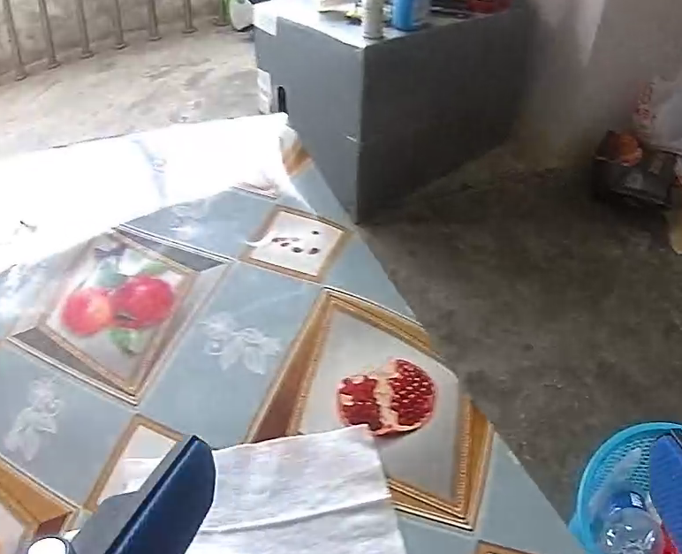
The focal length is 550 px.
Query: How much deeper does the point at <552, 154> sit in the image than the fruit-patterned tablecloth at <33, 346>?
Result: 99.0 centimetres.
Query: Depth check: is the point at <61, 73> in front of the point at <359, 328> from the camera's point of view?
Result: No.
Query: checking depth order, the point at <548, 412> or the point at <597, 249> nearer the camera?
Result: The point at <548, 412>.
Query: Estimate how far from the lens the point at <448, 12> is.
Result: 100.2 centimetres.
Query: Guess how far the point at <666, 6> is from the lens.
Result: 107.5 centimetres.
Query: How much is the distance from the point at <359, 328> to the fruit-patterned tablecloth at <33, 346>?
Result: 23.5 centimetres.
Query: Measure the straight-line distance from the point at <552, 154> to the point at <597, 249>.
Result: 36.0 centimetres.
